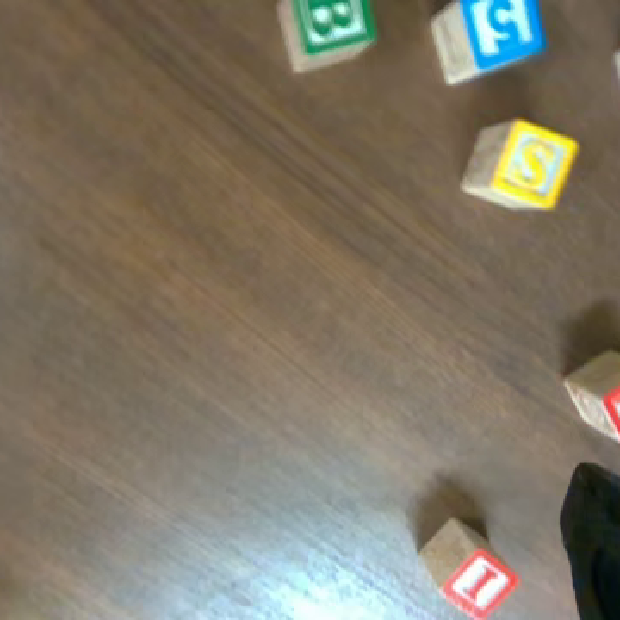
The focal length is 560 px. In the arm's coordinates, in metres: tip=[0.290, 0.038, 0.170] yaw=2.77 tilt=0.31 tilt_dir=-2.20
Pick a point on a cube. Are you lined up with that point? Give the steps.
Cube: pixel (522, 157)
Where the gripper would land: (222, 320)
Gap right in the image: about 0.128 m
Gap up in the image: about 0.076 m
Image right, in the arm's axes = (cos(yaw), sin(yaw)) = (cos(2.77), sin(2.77)) = (-0.932, 0.363)
Image up, in the arm's axes = (-sin(yaw), cos(yaw)) = (-0.363, -0.932)
Move = gap right * image right + gap up * image up = 0.128 * (-0.932, 0.363) + 0.076 * (-0.363, -0.932) = (-0.147, -0.024) m
Goal = tip + move = (0.290, 0.038) + (-0.147, -0.024) = (0.143, 0.014) m
Distance to move = sqrt((-0.147)^2 + (-0.024)^2) = 0.149 m
Lined up (within 0.02 m)? 0.149 >= 0.02, so no
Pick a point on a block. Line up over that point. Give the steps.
Block: pixel (619, 393)
Where the gripper would land: (222, 320)
Gap right in the image: about 0.187 m
Gap up in the image: about -0.031 m
Image right, in the arm's axes = (cos(yaw), sin(yaw)) = (cos(2.77), sin(2.77)) = (-0.932, 0.363)
Image up, in the arm's axes = (-sin(yaw), cos(yaw)) = (-0.363, -0.932)
Move = gap right * image right + gap up * image up = 0.187 * (-0.932, 0.363) + (-0.031) * (-0.363, -0.932) = (-0.163, 0.097) m
Goal = tip + move = (0.290, 0.038) + (-0.163, 0.097) = (0.127, 0.135) m
Distance to move = sqrt((-0.163)^2 + 0.097^2) = 0.190 m
Lined up already (within 0.02 m)? 0.190 >= 0.02, so no
